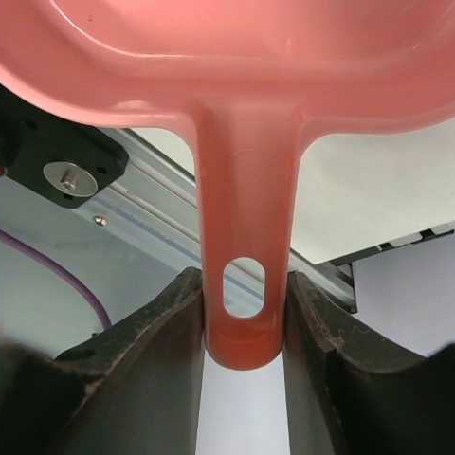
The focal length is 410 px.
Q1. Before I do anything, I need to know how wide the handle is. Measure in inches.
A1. 0.9in

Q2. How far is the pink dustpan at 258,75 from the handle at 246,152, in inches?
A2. 0.9in

